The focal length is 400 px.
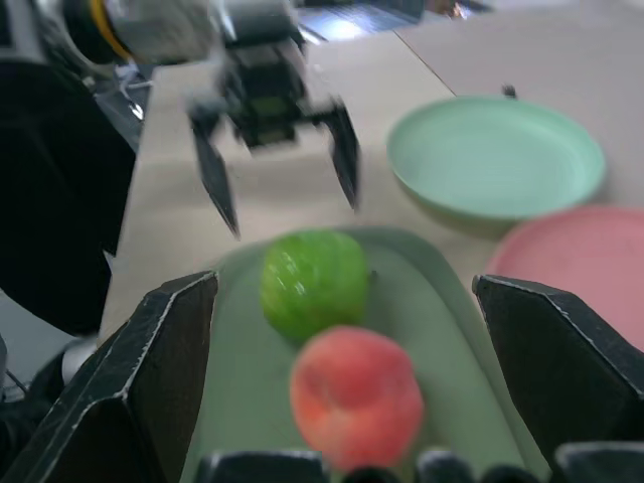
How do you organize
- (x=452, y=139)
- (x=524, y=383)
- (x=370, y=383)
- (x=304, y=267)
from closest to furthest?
1. (x=524, y=383)
2. (x=370, y=383)
3. (x=304, y=267)
4. (x=452, y=139)

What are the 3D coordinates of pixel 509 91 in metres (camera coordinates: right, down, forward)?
(0.238, -0.187, 0.489)

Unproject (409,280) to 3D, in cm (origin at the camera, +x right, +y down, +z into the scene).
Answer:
(6.8, 2.9, 29.7)

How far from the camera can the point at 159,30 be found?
30.2cm

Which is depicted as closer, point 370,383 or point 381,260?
point 370,383

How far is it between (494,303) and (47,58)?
0.388 m

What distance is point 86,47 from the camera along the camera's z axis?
0.313 meters

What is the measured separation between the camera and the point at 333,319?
24.2cm

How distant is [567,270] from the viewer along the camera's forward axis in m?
0.289

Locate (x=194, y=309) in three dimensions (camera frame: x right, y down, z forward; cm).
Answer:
(-2.6, 1.4, 8.4)

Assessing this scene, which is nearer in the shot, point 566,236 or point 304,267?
point 304,267

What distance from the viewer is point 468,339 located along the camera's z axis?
260 millimetres

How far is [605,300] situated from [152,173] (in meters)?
0.427

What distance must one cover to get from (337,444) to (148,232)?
0.265m

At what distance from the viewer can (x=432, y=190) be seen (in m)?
0.361

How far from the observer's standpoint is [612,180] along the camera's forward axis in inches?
14.33

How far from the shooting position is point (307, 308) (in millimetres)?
239

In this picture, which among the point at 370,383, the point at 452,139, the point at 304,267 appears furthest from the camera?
the point at 452,139

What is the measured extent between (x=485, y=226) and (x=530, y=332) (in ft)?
0.898

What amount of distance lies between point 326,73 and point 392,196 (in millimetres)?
283

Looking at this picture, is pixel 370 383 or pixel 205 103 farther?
pixel 205 103

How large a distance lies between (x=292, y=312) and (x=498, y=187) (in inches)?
9.17

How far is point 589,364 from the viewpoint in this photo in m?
0.064
